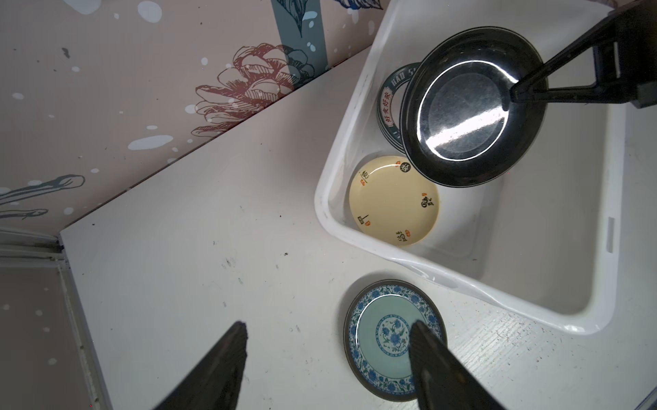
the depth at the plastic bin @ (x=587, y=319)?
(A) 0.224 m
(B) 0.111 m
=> A
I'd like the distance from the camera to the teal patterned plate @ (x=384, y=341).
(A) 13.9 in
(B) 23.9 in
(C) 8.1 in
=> A
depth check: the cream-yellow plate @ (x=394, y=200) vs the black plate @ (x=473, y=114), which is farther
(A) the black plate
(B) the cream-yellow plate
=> B
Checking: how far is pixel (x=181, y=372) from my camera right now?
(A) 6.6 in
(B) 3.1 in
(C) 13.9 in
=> C
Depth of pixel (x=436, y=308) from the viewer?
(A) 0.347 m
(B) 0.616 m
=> A
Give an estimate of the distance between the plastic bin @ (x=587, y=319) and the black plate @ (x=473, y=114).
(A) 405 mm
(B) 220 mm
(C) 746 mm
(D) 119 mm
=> B
